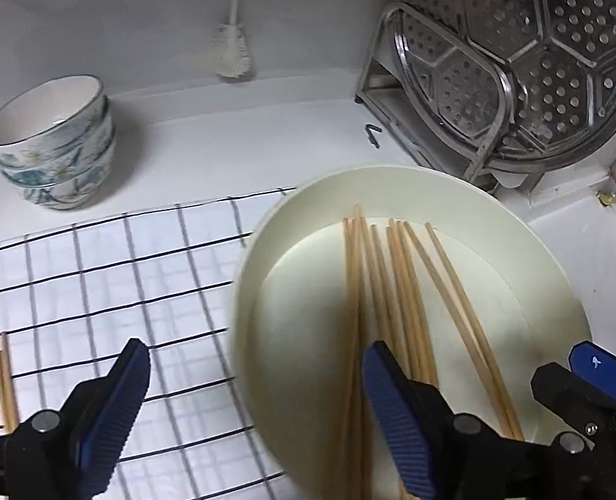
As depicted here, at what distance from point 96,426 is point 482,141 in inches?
15.61

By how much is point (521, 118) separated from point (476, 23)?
108 millimetres

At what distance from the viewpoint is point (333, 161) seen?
42.8 centimetres

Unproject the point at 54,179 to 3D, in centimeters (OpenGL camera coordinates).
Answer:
(-20.1, 5.7, -25.9)

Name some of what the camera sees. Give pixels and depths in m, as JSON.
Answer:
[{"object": "cream round basin", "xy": [257, 303], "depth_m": 0.276}, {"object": "white checked cloth", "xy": [67, 278], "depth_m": 0.271}, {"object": "brush", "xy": [232, 37], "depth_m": 0.364}, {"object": "rack", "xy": [511, 56], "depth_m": 0.305}]

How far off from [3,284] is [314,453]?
0.278m

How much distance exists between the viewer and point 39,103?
284 mm

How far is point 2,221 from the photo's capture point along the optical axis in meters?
0.293

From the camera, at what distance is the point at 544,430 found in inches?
9.68

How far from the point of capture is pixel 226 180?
14.88 inches

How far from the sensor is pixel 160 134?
0.400 meters

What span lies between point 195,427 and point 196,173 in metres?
0.246

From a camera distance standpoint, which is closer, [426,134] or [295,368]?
[295,368]

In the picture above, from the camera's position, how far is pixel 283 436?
22.4cm

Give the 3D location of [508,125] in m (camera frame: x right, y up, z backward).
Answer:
(0.201, 0.120, -0.333)

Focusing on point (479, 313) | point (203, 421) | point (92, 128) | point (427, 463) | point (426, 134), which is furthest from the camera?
point (426, 134)

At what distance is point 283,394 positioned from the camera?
0.793ft

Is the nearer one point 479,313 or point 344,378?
point 344,378
